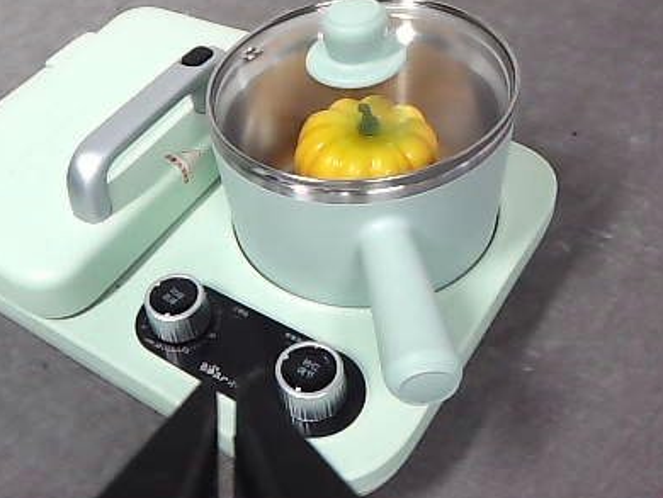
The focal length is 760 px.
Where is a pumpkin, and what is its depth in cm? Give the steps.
Pixel: (366, 141)
Opposite edges: (298, 136), (436, 136)
Apparent span = 436 - 298 = 138 px
Actual span: about 7.6 cm
Depth = focal length * actual span / apparent span = 760 * 7.6 / 138 = 41.9 cm
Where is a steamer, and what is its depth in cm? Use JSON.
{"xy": [345, 233], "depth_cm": 36.2}
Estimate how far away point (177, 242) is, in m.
0.459
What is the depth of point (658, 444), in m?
0.385
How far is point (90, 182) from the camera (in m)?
0.422
